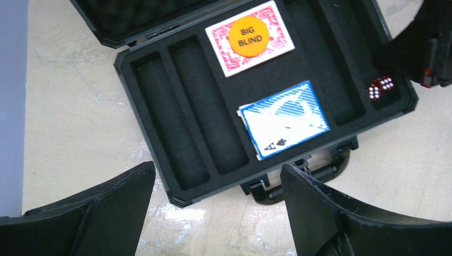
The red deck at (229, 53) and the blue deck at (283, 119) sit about 4 inches from each other.
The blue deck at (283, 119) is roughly 4 inches across.
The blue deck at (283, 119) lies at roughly 11 inches from the camera.
